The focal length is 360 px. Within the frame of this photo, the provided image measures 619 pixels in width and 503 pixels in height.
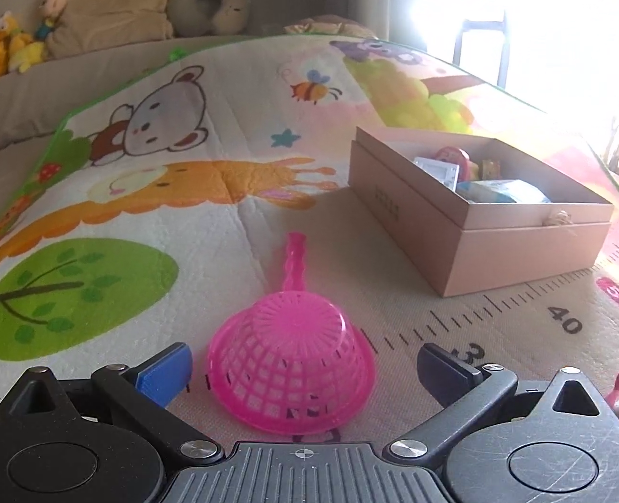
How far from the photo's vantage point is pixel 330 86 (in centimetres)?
54.3

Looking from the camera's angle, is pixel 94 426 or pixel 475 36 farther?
pixel 475 36

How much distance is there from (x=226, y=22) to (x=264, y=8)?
0.19m

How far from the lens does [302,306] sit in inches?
6.39

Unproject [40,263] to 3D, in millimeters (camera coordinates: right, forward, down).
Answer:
(-218, 227, 9)

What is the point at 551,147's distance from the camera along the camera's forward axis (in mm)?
461

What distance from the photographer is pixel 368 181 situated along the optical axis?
330 millimetres

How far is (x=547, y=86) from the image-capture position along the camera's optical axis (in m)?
1.90

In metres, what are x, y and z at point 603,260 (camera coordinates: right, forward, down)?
(0.316, 0.284, 0.008)

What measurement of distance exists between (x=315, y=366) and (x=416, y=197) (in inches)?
5.94

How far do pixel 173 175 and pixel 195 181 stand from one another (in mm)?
50

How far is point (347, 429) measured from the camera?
0.14 metres

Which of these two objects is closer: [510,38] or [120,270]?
[120,270]

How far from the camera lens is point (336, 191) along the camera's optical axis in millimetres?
369

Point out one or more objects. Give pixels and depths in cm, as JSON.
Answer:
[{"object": "pink toy strainer", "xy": [293, 373], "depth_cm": 13.7}, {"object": "colourful play mat", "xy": [135, 230], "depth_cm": 27.6}]

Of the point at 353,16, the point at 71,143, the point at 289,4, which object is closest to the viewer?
the point at 71,143

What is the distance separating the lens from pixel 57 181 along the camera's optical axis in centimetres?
50.7

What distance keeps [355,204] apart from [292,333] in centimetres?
21.6
